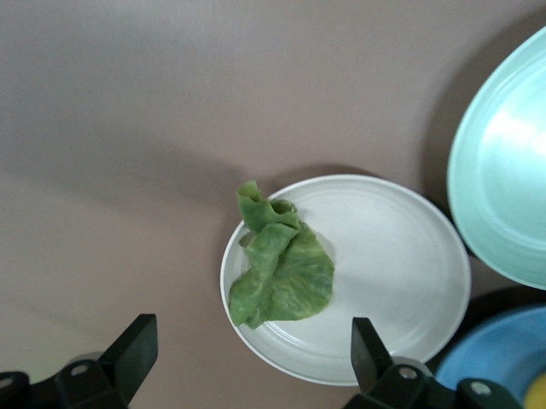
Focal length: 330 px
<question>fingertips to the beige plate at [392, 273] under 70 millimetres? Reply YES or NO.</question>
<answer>NO</answer>
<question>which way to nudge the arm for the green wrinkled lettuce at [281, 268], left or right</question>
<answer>right</answer>
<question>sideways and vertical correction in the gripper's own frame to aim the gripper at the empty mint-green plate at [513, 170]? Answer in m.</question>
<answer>right 0.182 metres, up 0.083 metres</answer>
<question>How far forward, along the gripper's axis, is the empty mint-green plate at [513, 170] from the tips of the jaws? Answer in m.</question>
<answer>around 0.080 metres</answer>
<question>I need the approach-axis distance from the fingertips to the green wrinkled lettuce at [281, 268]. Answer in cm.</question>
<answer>around 11.7 centimetres</answer>
